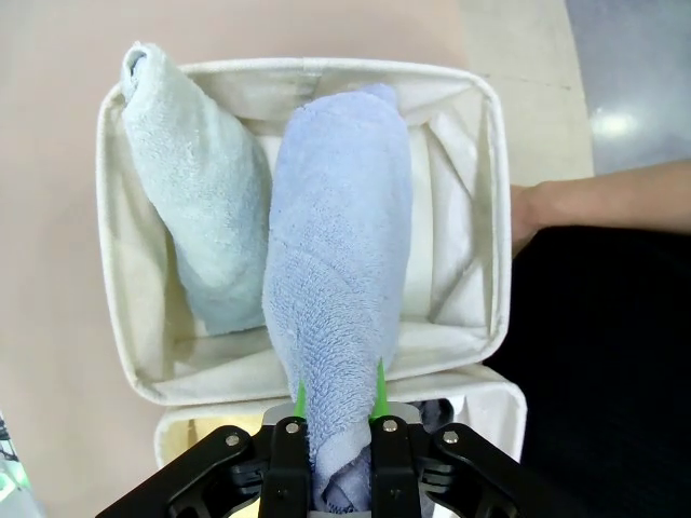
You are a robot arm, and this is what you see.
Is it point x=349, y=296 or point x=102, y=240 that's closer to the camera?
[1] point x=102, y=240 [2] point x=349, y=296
2

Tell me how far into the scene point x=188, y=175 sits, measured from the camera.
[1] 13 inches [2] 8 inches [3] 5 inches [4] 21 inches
2

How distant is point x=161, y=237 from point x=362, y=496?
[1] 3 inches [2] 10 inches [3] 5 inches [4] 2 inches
2

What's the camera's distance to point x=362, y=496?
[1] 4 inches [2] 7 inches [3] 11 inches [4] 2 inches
1

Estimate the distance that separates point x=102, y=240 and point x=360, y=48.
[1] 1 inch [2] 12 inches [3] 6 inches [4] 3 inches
2

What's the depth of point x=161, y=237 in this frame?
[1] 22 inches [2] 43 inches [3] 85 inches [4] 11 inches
4

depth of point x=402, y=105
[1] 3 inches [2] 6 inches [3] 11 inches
3

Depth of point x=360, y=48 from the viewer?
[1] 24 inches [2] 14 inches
2

